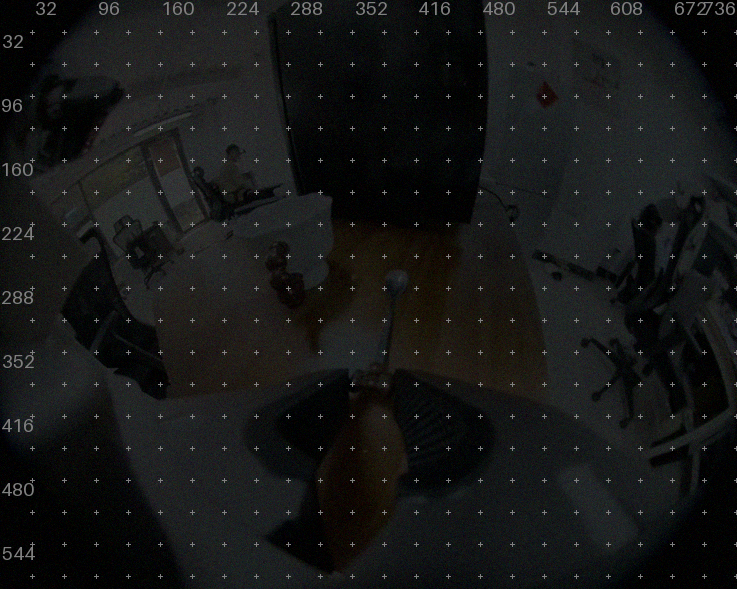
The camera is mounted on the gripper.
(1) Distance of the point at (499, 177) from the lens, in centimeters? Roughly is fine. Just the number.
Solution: 91
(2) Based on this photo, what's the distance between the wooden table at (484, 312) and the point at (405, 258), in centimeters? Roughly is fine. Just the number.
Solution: 12
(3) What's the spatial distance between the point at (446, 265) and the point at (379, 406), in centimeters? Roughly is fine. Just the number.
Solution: 18
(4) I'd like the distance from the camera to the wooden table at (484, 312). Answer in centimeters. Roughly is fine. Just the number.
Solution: 16
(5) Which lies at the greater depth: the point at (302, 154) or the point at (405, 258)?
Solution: point at (302, 154)
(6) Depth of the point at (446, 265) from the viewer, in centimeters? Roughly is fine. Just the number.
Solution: 21
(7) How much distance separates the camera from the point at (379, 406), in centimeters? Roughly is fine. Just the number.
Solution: 11
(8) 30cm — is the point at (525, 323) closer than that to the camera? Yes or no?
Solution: Yes
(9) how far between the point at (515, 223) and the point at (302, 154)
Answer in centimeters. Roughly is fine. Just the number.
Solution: 151
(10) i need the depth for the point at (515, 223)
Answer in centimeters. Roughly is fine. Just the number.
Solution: 107
